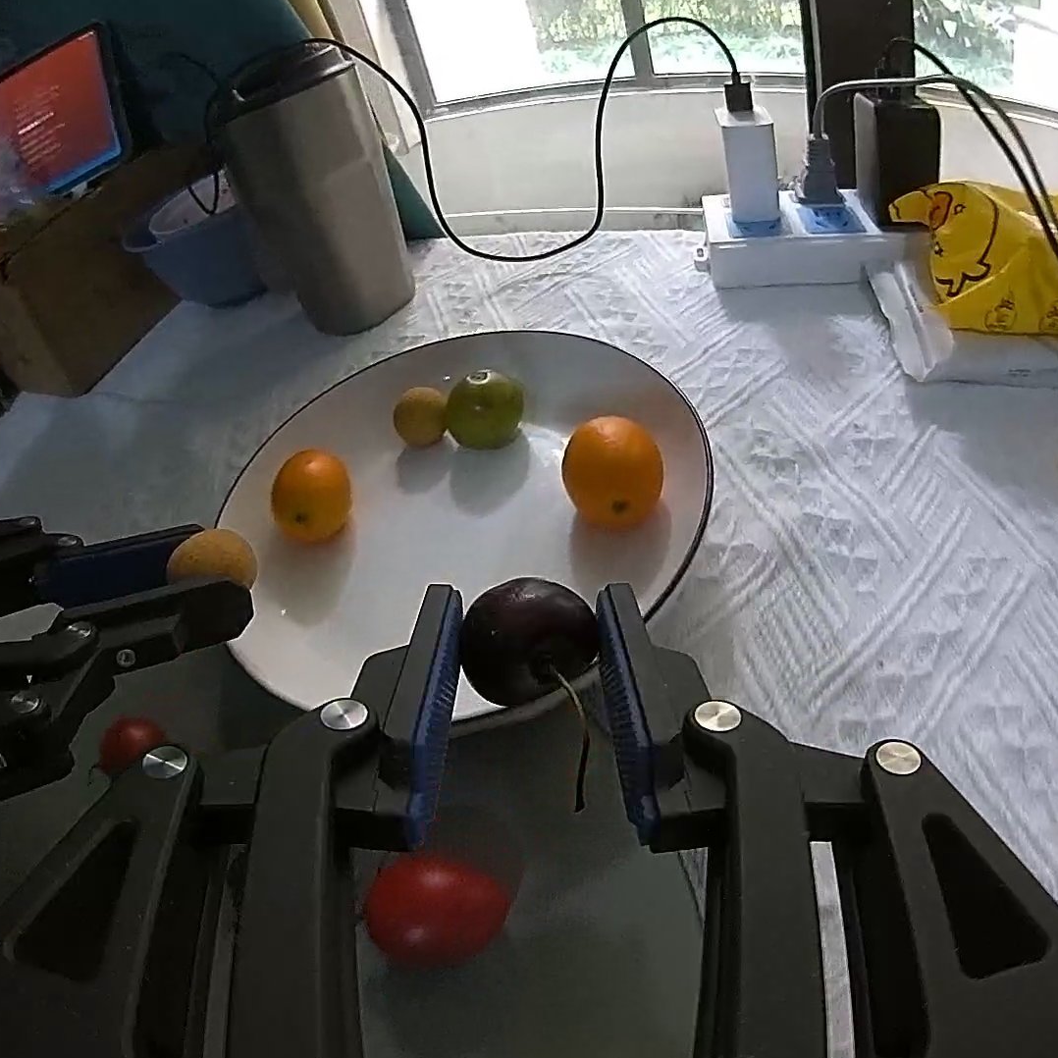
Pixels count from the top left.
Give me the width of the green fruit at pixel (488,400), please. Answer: Looks like 3.0 cm.
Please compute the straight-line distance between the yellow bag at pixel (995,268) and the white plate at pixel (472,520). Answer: About 23.2 cm apart.
